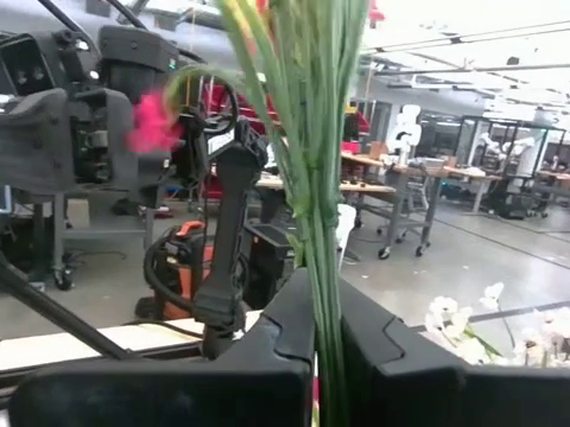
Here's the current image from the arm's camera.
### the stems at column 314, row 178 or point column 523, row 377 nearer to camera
That would be point column 523, row 377.

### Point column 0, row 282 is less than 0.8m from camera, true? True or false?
true

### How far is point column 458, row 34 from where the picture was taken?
4.35m from the camera.

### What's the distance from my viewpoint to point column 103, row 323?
2.12m or so.

